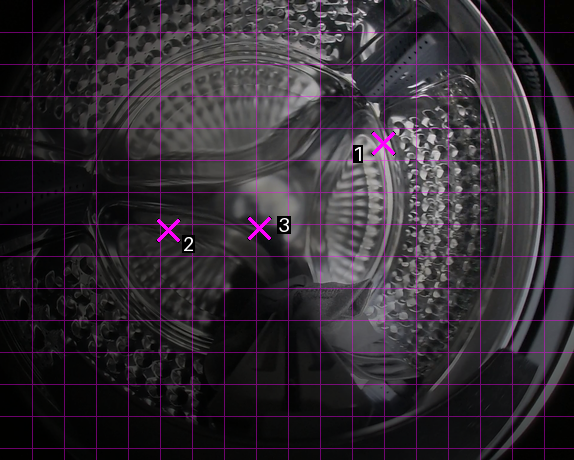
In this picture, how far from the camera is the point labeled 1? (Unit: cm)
Estimated at 22.4 cm.
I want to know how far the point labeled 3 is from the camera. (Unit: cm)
Approximately 18.4 cm.
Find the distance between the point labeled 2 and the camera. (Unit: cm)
Somewhere near 16.4 cm.
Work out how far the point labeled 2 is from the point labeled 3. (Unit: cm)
Best guess: 11.6 cm.
